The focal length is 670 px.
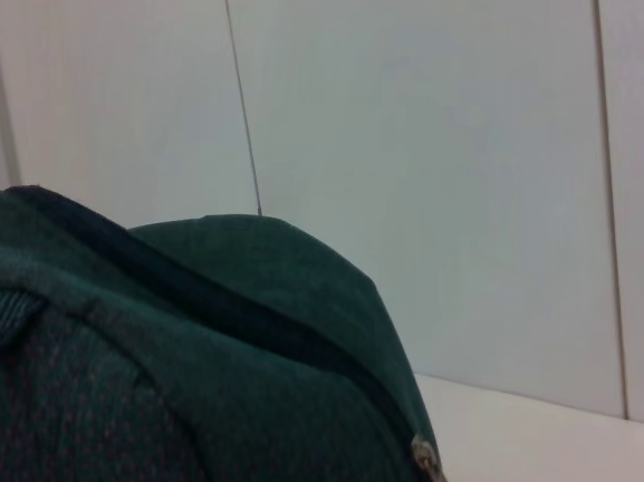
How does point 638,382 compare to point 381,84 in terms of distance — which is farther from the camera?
point 381,84

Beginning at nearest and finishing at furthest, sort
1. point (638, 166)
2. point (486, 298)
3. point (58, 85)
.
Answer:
point (638, 166)
point (486, 298)
point (58, 85)

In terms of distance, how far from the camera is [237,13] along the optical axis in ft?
2.110

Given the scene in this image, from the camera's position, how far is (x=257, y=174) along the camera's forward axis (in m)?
0.675

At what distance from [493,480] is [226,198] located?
0.420m

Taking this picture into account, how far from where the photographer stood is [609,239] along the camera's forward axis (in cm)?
41.6

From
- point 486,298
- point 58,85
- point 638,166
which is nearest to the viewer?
point 638,166

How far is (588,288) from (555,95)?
0.408 feet

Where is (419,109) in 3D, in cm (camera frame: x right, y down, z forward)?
(7.3, -9.8, 50.3)

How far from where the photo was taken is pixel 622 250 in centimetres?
41.1

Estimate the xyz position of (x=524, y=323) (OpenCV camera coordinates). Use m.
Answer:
(0.142, 0.058, 0.474)

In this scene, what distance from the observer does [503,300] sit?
48.3cm

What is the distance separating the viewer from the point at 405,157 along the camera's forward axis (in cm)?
52.3

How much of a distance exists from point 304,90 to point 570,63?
9.85 inches

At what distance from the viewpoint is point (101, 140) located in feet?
3.037

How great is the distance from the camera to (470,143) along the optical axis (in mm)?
475

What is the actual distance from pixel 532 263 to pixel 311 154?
0.759 ft

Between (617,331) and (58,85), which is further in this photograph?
(58,85)

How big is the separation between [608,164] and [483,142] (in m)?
0.088

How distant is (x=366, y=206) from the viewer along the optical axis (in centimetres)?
56.6

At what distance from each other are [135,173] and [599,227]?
617 mm

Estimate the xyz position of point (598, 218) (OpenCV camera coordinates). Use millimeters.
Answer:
(171, -14, 418)

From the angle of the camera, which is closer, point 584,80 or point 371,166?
point 584,80
